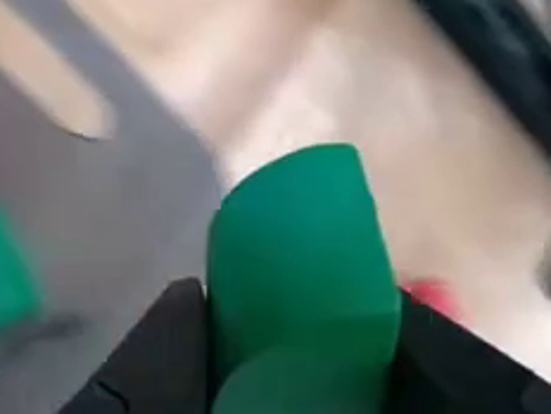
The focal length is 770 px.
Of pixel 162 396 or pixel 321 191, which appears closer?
pixel 162 396

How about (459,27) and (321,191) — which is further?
(459,27)

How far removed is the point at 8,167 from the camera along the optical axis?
0.774 feet

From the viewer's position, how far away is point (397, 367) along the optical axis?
0.09 meters

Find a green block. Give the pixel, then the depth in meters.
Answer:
[300,324], 0.082 meters

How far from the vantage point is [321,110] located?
352 millimetres

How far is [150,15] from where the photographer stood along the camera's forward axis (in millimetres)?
301

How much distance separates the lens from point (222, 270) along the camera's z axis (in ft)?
0.31

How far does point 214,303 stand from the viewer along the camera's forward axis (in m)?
0.09

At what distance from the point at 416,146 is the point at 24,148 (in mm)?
214

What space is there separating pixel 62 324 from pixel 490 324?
227 mm

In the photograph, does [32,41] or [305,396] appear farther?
[32,41]

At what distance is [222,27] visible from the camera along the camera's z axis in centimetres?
32.7

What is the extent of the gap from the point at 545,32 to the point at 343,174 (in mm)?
430

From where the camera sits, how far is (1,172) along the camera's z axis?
0.23m

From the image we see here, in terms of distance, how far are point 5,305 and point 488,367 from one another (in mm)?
148

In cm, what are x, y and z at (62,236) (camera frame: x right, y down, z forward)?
(-6.8, 0.9, 24.2)

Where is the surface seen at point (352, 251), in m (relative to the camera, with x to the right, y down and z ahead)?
(0.008, 0.005, 0.087)
